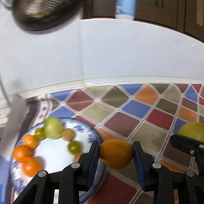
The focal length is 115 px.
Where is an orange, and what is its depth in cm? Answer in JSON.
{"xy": [116, 153], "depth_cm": 10.3}
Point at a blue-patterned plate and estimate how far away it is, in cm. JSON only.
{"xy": [87, 127], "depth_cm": 24.8}
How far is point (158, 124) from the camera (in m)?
0.279
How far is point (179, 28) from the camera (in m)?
0.322
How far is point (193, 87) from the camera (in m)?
0.407
